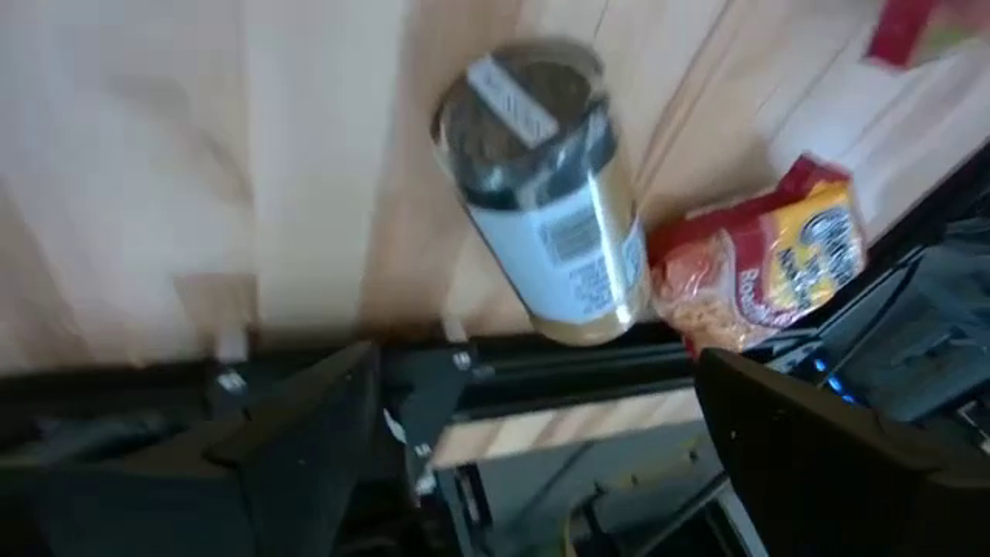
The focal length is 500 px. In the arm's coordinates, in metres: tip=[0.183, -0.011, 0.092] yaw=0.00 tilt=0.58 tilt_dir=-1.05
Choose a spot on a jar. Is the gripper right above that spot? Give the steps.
Jar: at (540, 195)
Where the gripper would land: (459, 179)
Gap right in the picture ~ 0.020 m
Gap up in the picture ~ 0.001 m
Picture right, in the arm's axes = (cos(yaw), sin(yaw)) = (cos(0.00), sin(0.00)) = (1.000, 0.000)
Picture up, in the arm's axes = (-sin(yaw), cos(yaw)) = (0.000, 1.000)
Move = gap right * picture right + gap up * picture up = 0.020 * (1.000, 0.000) + 0.001 * (0.000, 1.000) = (0.020, 0.001) m
New position = tip + move = (0.183, -0.011) + (0.020, 0.001) = (0.203, -0.010) m
Distance to move = sqrt(0.020**2 + 0.001**2) = 0.02002 m
Lined up (within 0.02 m)? 0.02002 >= 0.02, so no
